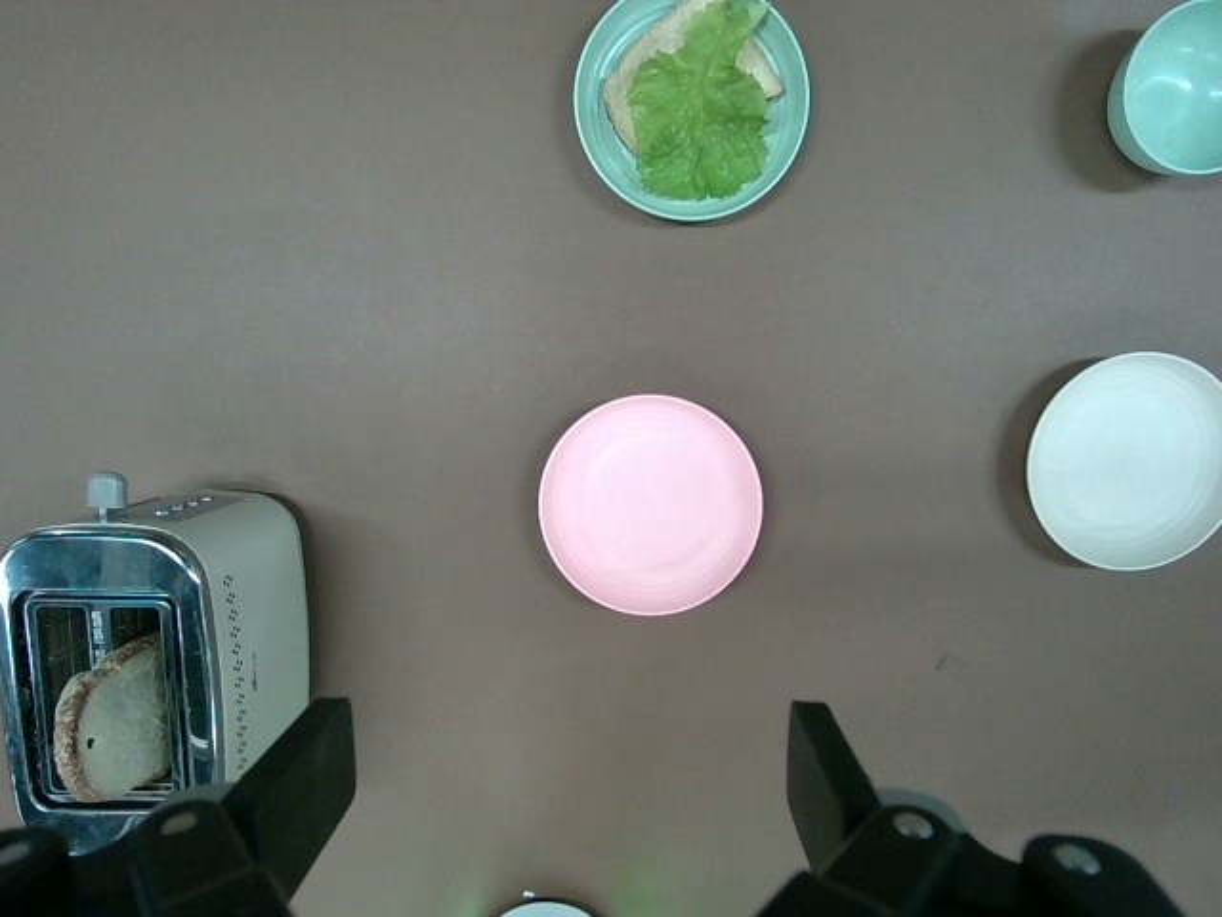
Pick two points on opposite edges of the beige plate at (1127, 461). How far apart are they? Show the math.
True size ≈ 19.4 cm
Edges: (1123, 354), (1123, 570)
Apparent size = 570 - 354 = 216 px
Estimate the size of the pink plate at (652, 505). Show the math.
True size ≈ 20.1 cm
Edges: (539, 505), (762, 505)
Apparent size = 762 - 539 = 223 px
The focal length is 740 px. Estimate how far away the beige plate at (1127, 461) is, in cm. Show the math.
Depth = focal length · true size / apparent size = 740 · 19.4 / 216 = 66.5 cm
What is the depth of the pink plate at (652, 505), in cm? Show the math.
Depth = focal length · true size / apparent size = 740 · 20.1 / 223 = 66.7 cm
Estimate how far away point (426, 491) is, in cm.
68.1
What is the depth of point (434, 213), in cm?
65.2
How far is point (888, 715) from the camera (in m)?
0.710
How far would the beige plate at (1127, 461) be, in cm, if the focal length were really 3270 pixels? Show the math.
Depth = focal length · true size / apparent size = 3270 · 19.4 / 216 = 293.7 cm
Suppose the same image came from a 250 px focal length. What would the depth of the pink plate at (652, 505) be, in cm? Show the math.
Depth = focal length · true size / apparent size = 250 · 20.1 / 223 = 22.5 cm
